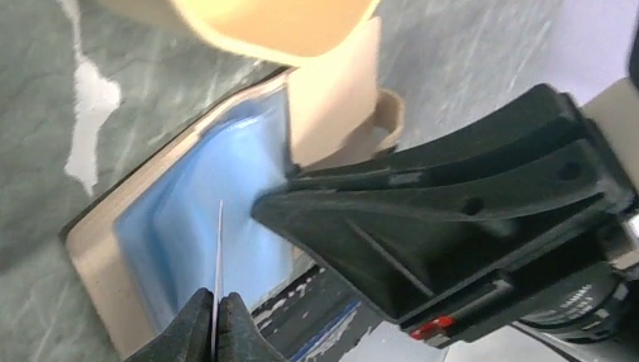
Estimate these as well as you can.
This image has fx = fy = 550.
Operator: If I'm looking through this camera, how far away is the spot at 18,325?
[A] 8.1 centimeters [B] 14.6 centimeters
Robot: [B] 14.6 centimeters
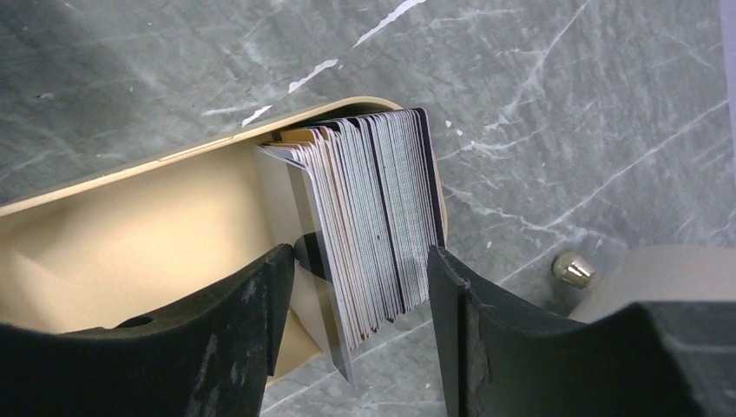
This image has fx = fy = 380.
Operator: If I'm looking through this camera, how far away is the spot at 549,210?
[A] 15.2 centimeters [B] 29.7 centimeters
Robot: [B] 29.7 centimeters
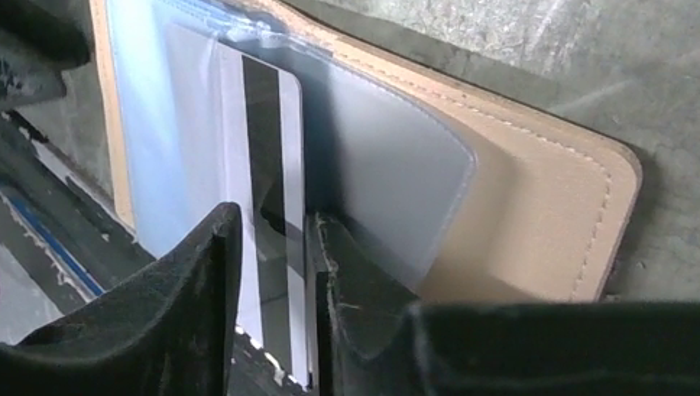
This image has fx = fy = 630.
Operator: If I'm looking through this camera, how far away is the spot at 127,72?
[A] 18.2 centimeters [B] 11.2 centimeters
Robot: [A] 18.2 centimeters
